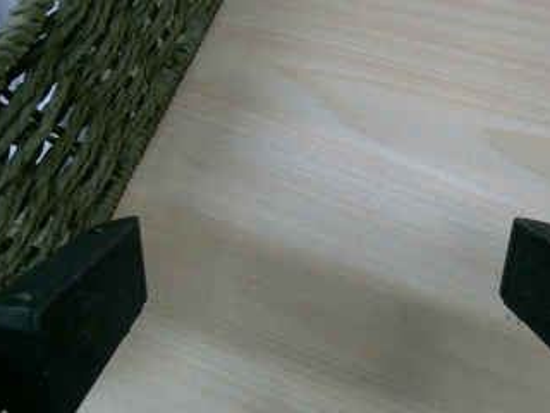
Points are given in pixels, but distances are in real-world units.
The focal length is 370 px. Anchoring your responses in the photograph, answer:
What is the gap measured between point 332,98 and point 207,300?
0.09 meters

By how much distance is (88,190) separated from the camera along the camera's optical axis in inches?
5.13

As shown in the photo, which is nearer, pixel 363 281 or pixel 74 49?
pixel 74 49

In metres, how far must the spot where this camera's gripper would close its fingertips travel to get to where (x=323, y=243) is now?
0.02

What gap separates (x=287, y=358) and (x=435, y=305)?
53 millimetres

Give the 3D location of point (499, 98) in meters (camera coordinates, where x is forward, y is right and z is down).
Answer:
(0.141, 0.087, -0.042)

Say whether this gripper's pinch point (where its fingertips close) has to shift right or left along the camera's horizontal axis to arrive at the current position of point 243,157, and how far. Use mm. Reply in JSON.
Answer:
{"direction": "left", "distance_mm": 26}

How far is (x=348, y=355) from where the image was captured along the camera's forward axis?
0.12 metres

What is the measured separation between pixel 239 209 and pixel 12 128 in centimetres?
7.3

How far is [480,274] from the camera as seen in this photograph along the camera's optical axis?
12.5 centimetres

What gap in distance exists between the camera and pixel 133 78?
0.435 ft

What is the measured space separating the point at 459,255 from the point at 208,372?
0.313 ft

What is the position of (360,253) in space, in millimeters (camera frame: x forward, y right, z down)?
(132, 30, 17)

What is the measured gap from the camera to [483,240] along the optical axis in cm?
12.8

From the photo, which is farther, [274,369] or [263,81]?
[263,81]

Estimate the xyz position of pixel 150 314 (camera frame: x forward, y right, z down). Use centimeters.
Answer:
(13.6, -4.5, 3.9)

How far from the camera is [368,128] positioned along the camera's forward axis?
14.5cm

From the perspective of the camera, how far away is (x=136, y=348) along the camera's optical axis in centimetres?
13.4

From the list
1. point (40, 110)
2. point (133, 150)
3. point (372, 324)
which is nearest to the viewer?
point (40, 110)

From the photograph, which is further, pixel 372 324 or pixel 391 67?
pixel 391 67

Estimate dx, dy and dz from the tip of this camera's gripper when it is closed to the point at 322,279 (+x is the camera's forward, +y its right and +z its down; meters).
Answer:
(0.019, 0.003, 0.019)

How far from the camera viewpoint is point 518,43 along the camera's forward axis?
14.6cm

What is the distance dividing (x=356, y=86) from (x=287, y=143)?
0.121ft

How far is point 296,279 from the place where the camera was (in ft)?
0.43

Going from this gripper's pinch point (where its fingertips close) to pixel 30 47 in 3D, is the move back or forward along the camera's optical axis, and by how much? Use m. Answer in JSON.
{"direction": "back", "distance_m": 0.017}

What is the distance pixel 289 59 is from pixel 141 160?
0.07 m

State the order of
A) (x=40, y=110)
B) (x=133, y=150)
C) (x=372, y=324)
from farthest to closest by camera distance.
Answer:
(x=133, y=150) → (x=372, y=324) → (x=40, y=110)
